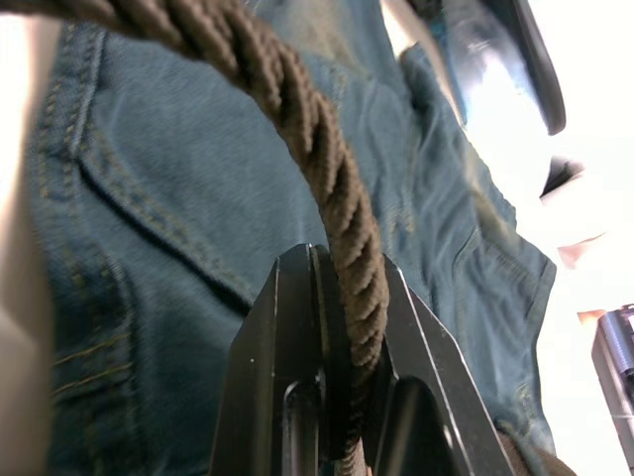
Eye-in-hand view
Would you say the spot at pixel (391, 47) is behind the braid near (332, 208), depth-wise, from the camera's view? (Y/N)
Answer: Y.
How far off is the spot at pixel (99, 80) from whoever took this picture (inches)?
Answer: Roughly 5.2 in.
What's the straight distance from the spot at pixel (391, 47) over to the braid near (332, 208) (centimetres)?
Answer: Roughly 38.0 cm.
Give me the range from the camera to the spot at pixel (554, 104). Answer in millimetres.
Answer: Roughly 550 mm.
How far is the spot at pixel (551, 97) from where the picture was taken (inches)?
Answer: Roughly 21.4 in.
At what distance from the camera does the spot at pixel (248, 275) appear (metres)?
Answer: Roughly 0.149 m.
